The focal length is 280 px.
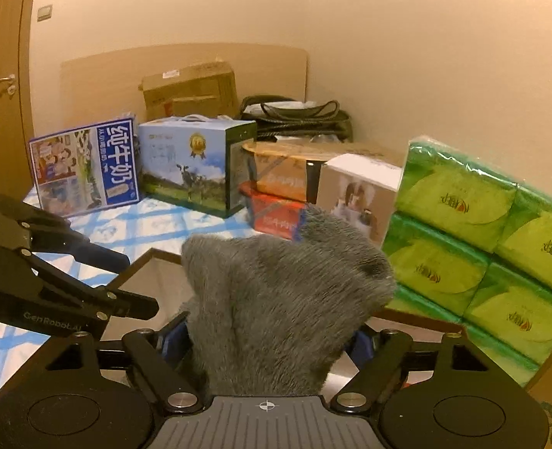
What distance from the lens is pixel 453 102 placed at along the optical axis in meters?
0.763

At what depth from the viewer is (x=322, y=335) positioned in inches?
3.92

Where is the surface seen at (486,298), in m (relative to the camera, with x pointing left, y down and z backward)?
(-0.236, 0.077, -0.251)

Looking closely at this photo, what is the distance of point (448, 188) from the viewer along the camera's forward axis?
270mm

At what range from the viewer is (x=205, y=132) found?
0.573m

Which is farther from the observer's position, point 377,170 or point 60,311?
point 377,170

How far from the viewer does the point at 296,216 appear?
0.538 meters

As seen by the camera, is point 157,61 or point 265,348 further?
point 157,61

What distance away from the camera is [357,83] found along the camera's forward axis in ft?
3.872

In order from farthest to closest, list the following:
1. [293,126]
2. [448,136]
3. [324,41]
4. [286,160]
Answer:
[324,41]
[293,126]
[448,136]
[286,160]

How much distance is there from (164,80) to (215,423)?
53.32 inches

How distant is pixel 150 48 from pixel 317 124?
0.912m

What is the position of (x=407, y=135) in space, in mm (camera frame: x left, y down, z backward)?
(-500, -347, -986)

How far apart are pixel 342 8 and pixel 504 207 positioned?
4.589 ft

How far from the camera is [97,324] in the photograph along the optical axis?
129mm

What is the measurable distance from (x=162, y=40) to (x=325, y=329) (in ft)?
5.157

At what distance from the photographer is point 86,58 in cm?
102.5

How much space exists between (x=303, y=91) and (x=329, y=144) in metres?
0.683

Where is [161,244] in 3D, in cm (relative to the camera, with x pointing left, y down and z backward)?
(22.3, 3.6, -53.0)

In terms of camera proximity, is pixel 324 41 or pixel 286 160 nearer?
pixel 286 160

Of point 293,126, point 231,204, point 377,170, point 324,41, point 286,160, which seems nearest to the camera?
point 377,170

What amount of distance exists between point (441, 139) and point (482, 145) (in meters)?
0.165

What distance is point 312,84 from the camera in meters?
1.509
